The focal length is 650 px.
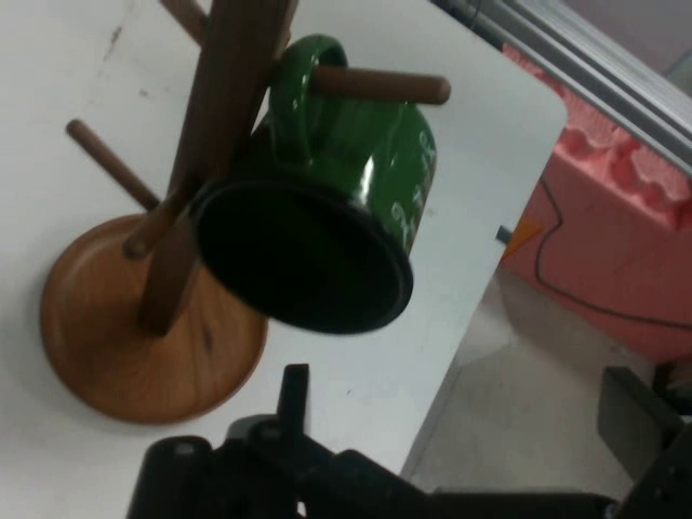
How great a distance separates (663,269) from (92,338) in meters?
0.982

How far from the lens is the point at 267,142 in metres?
0.238

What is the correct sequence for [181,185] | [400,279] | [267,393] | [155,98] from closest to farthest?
[400,279] → [181,185] → [267,393] → [155,98]

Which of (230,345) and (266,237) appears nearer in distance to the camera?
(266,237)

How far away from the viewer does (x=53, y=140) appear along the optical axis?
1.585 feet

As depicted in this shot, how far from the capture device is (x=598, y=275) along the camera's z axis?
3.964 ft

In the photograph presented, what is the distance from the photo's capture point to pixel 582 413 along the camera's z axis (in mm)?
1357

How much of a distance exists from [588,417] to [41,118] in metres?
1.212

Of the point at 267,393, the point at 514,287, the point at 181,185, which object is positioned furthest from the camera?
the point at 514,287

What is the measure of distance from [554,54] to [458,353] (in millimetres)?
647

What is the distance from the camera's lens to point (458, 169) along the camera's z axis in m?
0.611

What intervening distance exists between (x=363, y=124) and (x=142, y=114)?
1.096ft

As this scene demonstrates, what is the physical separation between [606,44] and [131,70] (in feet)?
2.067

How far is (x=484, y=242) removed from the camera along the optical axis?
58.3 centimetres

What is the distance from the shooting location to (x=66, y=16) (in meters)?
0.535

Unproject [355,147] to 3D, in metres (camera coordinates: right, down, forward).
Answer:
(0.003, -0.040, 0.232)

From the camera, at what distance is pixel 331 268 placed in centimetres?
28.1

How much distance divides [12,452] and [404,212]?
0.294m

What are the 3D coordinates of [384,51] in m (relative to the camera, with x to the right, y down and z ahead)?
(0.037, -0.204, 0.646)

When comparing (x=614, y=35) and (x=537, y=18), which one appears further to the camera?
(x=614, y=35)

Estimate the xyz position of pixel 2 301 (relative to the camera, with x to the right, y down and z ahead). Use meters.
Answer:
(-0.220, 0.027, 0.422)

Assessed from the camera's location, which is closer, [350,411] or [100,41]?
[350,411]

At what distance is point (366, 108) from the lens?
0.797 feet
